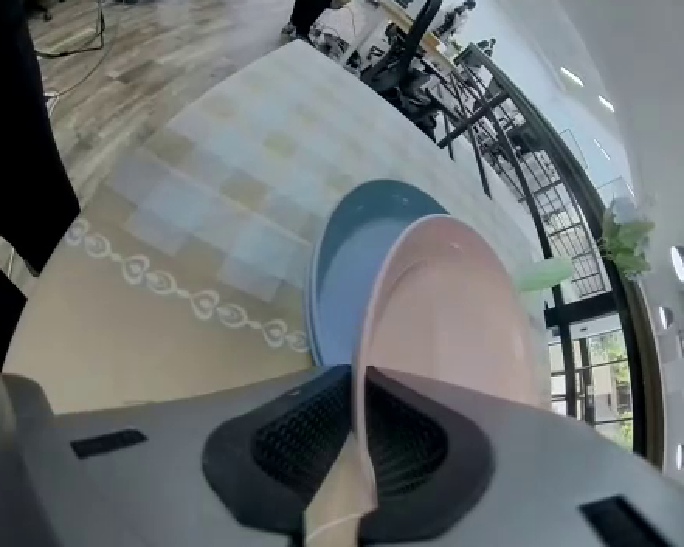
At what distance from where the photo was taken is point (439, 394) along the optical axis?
0.267 feet

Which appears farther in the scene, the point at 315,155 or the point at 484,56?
the point at 484,56

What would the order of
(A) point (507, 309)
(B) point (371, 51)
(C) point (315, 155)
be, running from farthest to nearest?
(B) point (371, 51), (C) point (315, 155), (A) point (507, 309)

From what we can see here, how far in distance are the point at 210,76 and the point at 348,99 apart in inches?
57.70

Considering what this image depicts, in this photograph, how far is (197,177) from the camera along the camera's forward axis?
15.9 cm

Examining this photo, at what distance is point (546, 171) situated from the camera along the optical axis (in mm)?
2980

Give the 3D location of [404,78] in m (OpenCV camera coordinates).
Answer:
(0.307, -1.003, 0.945)

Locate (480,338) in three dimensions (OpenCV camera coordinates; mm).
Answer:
(119, 59, 183)

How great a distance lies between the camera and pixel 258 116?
0.20 m

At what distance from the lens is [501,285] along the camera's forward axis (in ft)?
0.65

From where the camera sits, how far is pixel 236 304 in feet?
0.50

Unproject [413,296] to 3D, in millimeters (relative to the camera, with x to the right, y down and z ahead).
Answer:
(50, 17, 160)

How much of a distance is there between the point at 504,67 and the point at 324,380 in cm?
539.3

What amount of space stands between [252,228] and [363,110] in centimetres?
27.3

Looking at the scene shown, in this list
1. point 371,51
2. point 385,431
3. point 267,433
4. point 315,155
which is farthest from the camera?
point 371,51

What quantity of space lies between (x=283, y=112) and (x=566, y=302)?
83.5 centimetres

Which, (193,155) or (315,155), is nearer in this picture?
(193,155)

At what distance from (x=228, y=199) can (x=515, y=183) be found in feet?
14.73

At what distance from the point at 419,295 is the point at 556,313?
0.69 metres

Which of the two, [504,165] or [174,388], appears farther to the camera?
[504,165]

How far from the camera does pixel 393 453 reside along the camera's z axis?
8.3cm

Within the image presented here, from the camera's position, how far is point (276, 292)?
17.0 centimetres

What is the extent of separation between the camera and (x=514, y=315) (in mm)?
197
